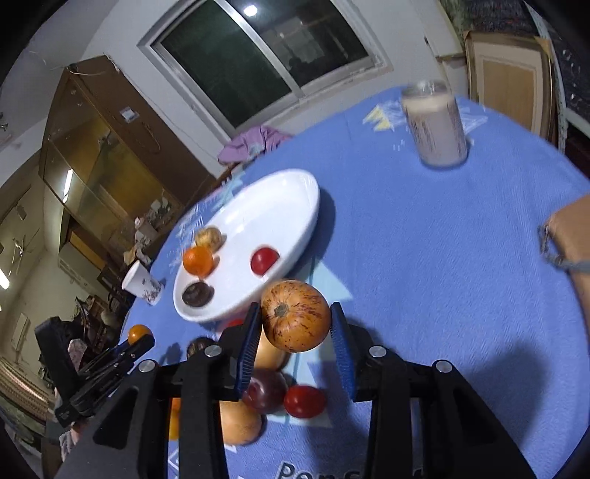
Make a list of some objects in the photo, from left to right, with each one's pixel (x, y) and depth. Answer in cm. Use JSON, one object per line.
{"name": "white paper cup", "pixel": [138, 281], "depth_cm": 38.1}
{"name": "light orange round fruit", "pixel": [240, 425], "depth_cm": 12.8}
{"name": "purple cloth", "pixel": [249, 145], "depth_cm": 106.2}
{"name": "red cherry tomato", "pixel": [263, 259], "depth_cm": 22.4}
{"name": "light orange round fruit", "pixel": [267, 356], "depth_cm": 16.2}
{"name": "white oval plate", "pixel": [279, 211], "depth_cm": 32.7}
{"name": "red cherry tomato", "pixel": [300, 401], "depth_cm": 12.0}

